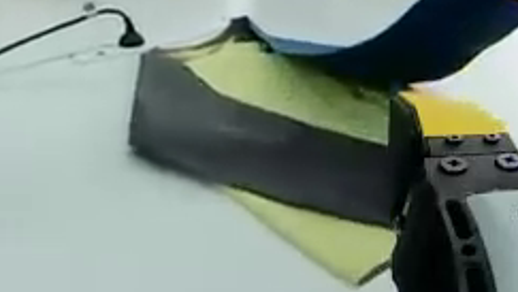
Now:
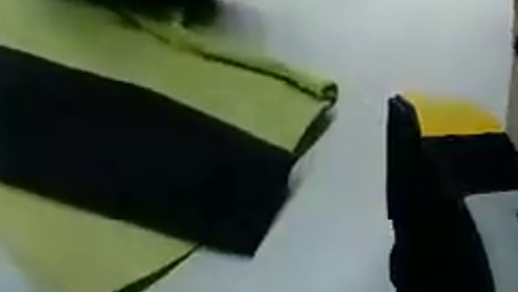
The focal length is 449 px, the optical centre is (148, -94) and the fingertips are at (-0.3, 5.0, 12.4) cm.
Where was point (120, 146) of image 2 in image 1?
[374, 182]
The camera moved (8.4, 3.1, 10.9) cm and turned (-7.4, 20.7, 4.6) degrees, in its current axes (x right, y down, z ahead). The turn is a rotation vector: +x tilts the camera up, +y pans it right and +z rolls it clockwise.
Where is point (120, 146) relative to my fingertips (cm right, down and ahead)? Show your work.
Same point in image 1: (374, 182)
Lens distortion: too large to triangulate
Depth by eye ≈ 19.6 cm
Right of the camera ≈ -1.4 cm
Down from the camera ≈ 11.7 cm
Offset = (right, down, depth) − fingertips = (-1.4, 11.7, 19.6) − (-0.3, 5.0, 12.4) = (-1.1, 6.7, 7.2) cm
Between the fingers? no
